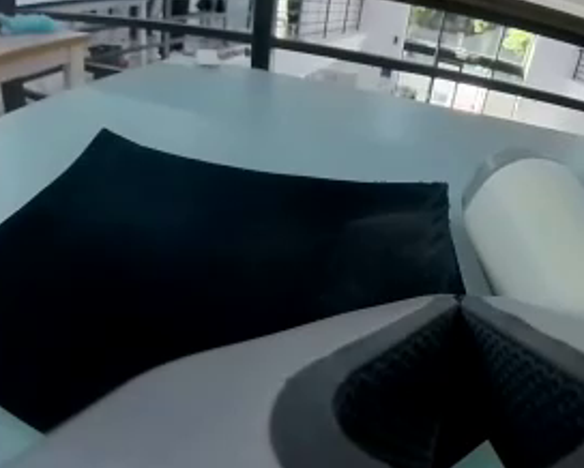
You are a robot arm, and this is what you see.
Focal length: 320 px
Compute the depth of pixel <174, 260> in camera coordinates.
Options: 25 centimeters | 41 centimeters
Answer: 25 centimeters
camera to pixel <494, 224> distance pls
Options: 9 centimeters | 14 centimeters
Answer: 14 centimeters
Please report the distance between the lens and pixel <454, 164>.
Options: 38 centimeters | 58 centimeters | 25 centimeters | 17 centimeters
Answer: 38 centimeters
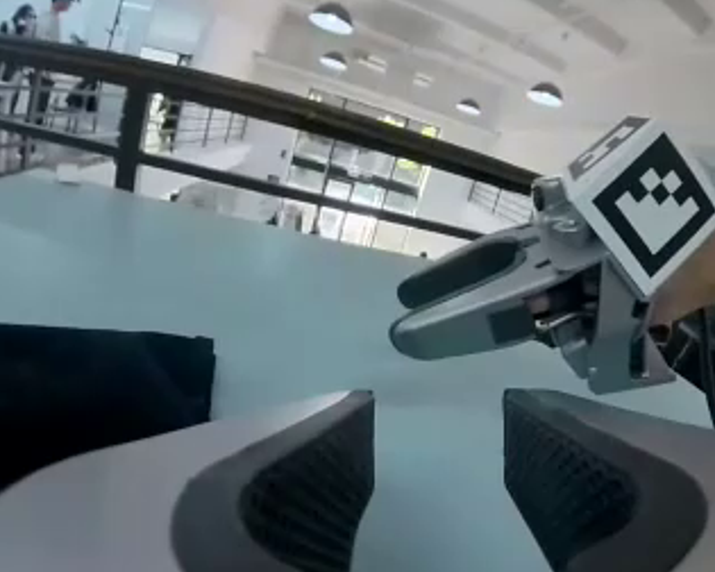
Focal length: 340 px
Compute the depth of pixel <645, 60> in camera coordinates.
Options: 328 centimeters | 191 centimeters
Answer: 328 centimeters
camera to pixel <212, 225> distance pls
Options: 61 centimeters | 118 centimeters | 226 centimeters | 32 centimeters
Answer: 61 centimeters
Please report the distance between the lens and pixel <659, 5>.
Options: 410 centimeters | 219 centimeters
Answer: 219 centimeters
